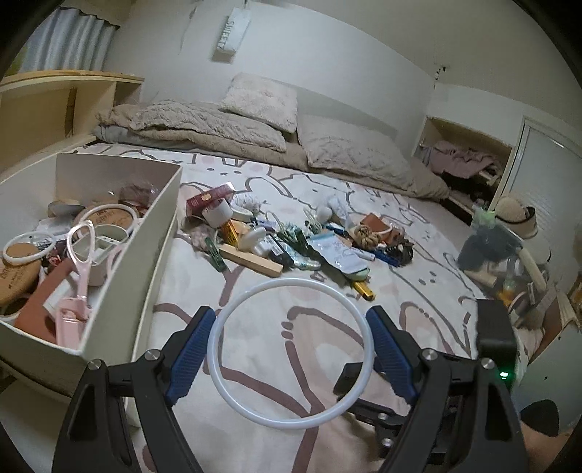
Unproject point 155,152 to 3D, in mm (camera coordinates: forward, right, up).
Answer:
(615, -456, 334)

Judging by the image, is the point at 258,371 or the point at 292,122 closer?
the point at 258,371

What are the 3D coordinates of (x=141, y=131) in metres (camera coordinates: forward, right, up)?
(0.632, -0.567, 0.455)

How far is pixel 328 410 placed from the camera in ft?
0.26

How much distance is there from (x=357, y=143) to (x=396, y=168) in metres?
0.26

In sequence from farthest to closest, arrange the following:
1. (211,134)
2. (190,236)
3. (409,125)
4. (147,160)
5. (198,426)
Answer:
(409,125) > (211,134) > (190,236) > (147,160) > (198,426)

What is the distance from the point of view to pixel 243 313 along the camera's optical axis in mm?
245

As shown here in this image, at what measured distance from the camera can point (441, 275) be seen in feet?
1.53

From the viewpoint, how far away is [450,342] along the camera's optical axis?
10.70 inches

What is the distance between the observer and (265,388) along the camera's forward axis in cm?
17.4

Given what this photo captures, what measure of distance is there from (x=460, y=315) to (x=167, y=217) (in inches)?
21.02

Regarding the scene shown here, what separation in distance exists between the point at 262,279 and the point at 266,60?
1.26 metres

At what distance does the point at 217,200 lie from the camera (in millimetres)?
350

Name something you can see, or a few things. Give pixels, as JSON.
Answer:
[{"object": "cream container", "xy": [120, 269]}, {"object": "white ring", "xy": [293, 352]}]

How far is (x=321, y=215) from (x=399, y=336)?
44.8 centimetres

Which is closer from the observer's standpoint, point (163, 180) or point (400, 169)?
point (163, 180)

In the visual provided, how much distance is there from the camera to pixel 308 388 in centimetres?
18.2

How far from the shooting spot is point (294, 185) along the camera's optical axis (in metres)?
0.69
